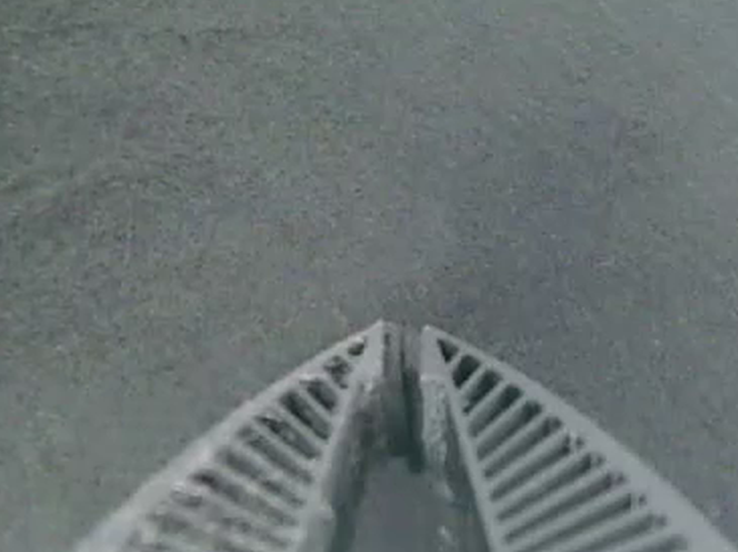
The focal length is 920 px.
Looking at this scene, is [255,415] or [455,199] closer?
[255,415]

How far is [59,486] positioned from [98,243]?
0.05 metres

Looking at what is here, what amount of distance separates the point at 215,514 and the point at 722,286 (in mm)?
145

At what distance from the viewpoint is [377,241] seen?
7.94 inches

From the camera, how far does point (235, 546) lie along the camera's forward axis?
0.311ft

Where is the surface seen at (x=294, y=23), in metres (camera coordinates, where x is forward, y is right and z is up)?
(0.221, -0.018, 0.061)

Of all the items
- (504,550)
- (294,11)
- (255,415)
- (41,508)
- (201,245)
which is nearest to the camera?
(504,550)

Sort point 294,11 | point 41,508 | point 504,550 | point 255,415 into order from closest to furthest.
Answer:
point 504,550 → point 255,415 → point 41,508 → point 294,11

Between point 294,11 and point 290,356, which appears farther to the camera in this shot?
point 294,11

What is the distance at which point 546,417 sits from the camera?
11.2cm

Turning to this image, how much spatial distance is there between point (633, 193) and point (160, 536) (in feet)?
0.49

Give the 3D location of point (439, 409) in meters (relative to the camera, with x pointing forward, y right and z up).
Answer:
(0.124, 0.009, -0.018)

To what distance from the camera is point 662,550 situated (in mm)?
90

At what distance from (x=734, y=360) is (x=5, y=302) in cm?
15.2

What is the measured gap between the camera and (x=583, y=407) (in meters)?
0.19

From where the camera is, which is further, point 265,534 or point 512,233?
point 512,233

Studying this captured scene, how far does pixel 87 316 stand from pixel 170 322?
16 millimetres

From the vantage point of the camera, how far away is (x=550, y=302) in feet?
0.66

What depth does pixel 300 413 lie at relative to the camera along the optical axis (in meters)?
0.12

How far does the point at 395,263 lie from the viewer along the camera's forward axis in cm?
20.0

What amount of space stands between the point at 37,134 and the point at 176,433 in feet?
0.24

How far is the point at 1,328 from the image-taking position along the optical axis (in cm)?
18.7

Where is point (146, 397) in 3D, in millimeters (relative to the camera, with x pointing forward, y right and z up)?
(184, -42, -23)
